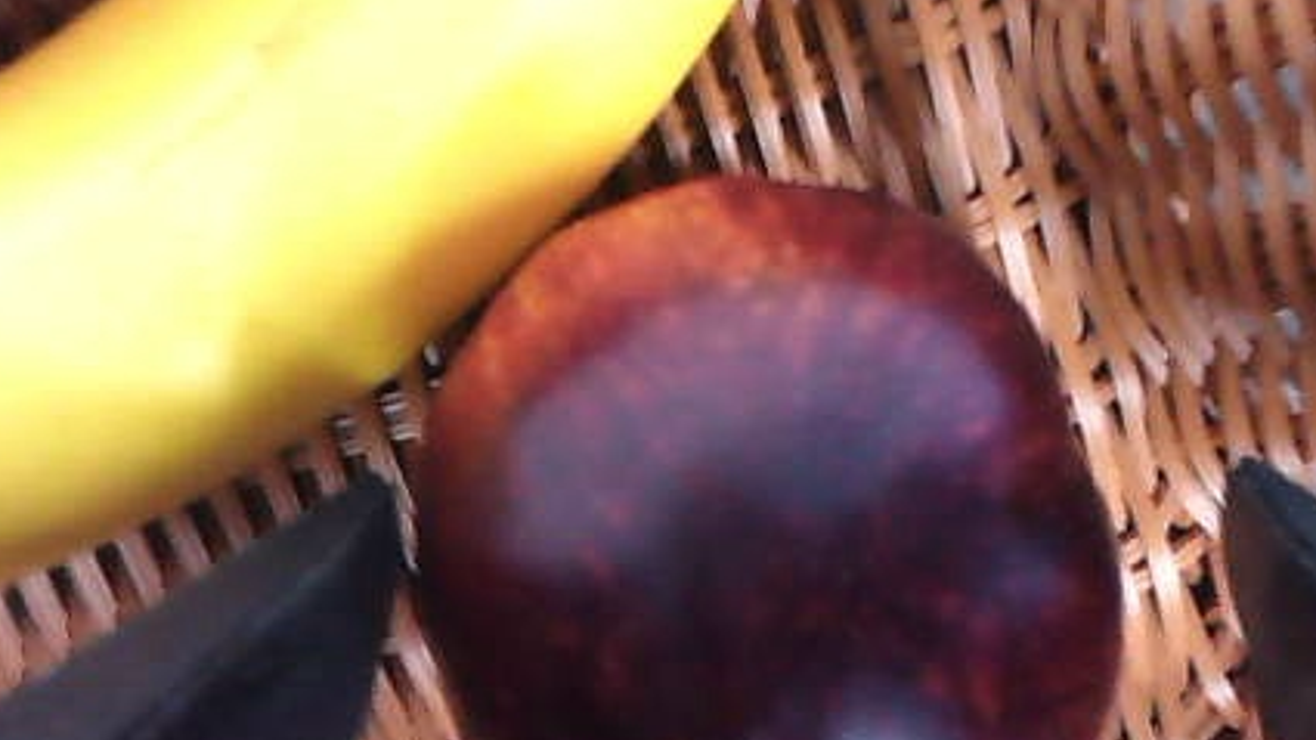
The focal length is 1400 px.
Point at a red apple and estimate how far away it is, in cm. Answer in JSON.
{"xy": [769, 555], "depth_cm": 10.0}
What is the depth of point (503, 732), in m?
0.10
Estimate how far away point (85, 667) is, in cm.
8.9
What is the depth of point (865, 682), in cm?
9.9
